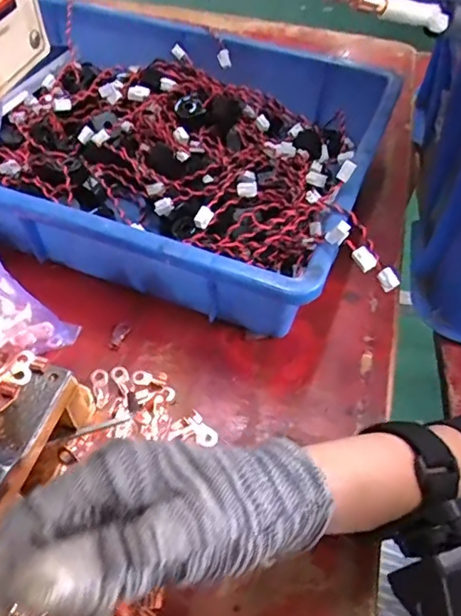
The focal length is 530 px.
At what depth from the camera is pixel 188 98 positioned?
500mm

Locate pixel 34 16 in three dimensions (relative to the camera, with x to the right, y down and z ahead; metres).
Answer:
(-0.092, -0.136, 0.251)

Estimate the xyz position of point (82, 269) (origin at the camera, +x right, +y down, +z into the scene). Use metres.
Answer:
(-0.118, -0.030, 0.422)

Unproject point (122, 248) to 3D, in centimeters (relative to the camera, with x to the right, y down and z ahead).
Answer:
(-7.3, -4.0, 35.9)

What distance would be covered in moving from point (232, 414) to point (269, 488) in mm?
155

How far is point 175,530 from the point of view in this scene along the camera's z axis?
0.18 metres

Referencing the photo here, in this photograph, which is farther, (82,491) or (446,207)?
(446,207)

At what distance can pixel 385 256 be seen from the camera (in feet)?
1.63

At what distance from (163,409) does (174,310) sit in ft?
0.29

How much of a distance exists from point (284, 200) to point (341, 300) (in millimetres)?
90

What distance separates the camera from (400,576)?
0.24 m

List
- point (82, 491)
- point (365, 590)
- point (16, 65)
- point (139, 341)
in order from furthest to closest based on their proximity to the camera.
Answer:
point (139, 341), point (365, 590), point (16, 65), point (82, 491)

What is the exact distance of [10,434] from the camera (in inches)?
10.95

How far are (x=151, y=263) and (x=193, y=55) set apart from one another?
0.919 ft

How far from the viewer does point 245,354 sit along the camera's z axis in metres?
0.39

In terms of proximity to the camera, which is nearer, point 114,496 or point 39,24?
point 114,496

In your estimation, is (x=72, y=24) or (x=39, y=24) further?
(x=72, y=24)

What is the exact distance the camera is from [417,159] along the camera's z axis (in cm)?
60.8

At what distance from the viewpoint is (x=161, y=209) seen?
0.43 metres

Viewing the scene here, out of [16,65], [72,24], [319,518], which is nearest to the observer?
[319,518]

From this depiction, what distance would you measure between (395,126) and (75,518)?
1.728 feet

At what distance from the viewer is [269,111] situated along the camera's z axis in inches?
20.45

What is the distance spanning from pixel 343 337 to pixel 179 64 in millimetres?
332
